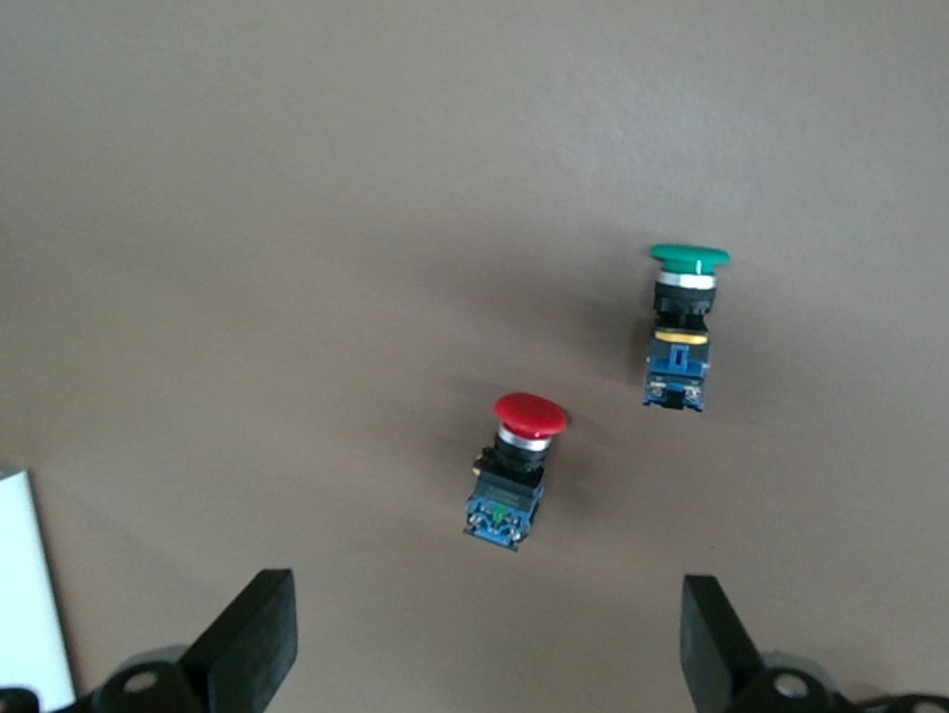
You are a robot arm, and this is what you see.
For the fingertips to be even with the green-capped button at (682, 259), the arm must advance 5.9 inches.
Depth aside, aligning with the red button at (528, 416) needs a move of 0.3 inches to the right and 0.2 inches up.
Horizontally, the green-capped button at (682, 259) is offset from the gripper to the right.
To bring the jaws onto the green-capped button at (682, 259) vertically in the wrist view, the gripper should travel 3.4 inches up.
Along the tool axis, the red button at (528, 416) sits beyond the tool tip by 7.0 inches.
